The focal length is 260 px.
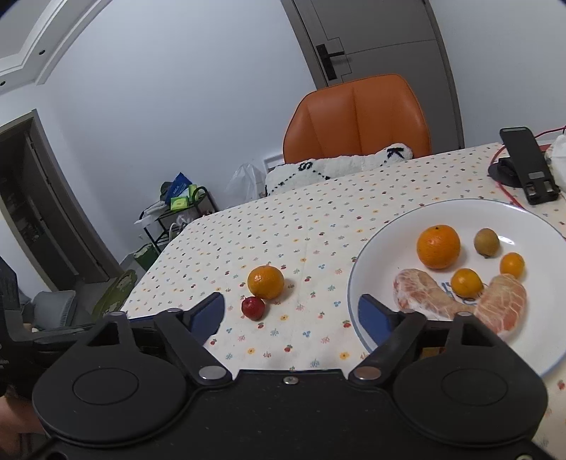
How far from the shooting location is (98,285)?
2407 mm

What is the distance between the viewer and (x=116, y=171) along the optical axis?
1.923 metres

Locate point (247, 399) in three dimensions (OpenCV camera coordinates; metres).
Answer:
(-0.009, 0.036, 0.049)

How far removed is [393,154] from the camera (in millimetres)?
612

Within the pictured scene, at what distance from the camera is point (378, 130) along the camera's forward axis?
69.0 cm

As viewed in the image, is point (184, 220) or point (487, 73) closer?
point (487, 73)

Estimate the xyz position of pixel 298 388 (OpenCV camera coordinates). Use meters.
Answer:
(0.002, 0.035, 0.053)

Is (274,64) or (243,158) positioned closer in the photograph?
(274,64)

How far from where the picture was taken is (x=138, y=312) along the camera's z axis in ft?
1.142

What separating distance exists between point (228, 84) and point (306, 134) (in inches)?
40.75

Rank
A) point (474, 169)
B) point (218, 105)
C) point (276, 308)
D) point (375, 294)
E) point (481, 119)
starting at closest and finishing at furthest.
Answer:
1. point (375, 294)
2. point (276, 308)
3. point (474, 169)
4. point (481, 119)
5. point (218, 105)

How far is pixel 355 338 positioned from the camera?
20.3 centimetres

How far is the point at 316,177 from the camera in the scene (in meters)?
0.738

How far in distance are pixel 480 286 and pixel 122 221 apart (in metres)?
2.757

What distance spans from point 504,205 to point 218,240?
16.87 inches

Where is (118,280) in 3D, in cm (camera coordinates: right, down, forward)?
(-177.1, 48.0, 225.8)

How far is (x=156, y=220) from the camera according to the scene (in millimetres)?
1875

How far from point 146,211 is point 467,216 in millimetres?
2123

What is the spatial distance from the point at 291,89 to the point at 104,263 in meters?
2.468

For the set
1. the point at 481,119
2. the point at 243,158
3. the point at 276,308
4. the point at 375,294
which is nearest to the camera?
the point at 375,294

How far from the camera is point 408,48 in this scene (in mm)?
1182

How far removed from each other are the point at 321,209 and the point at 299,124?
1.647ft
